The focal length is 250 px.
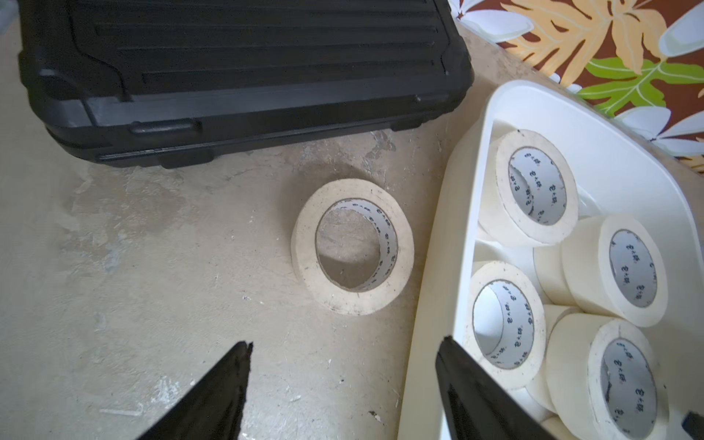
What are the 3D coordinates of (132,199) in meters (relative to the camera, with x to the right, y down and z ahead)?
(-0.185, -0.013, 0.209)

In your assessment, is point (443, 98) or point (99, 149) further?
point (443, 98)

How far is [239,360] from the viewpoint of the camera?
0.278 ft

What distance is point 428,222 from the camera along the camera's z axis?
0.296m

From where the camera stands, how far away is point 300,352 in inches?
8.81

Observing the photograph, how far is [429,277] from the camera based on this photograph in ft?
0.802

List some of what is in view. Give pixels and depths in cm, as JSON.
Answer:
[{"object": "bench", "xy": [152, 266], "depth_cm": 20.4}]

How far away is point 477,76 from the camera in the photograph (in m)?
0.377

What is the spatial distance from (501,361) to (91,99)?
39.1cm

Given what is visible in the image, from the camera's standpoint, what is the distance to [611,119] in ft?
1.679

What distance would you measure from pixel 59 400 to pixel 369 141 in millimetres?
330

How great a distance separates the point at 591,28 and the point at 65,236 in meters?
0.699

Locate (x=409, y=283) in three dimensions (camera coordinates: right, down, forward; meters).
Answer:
(0.066, 0.070, 0.270)

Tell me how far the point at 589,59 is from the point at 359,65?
47.5 centimetres

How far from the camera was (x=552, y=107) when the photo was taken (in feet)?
0.910

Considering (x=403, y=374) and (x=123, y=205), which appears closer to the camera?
(x=123, y=205)

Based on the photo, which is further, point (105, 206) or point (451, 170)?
point (451, 170)

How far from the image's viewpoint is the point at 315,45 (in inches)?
8.22
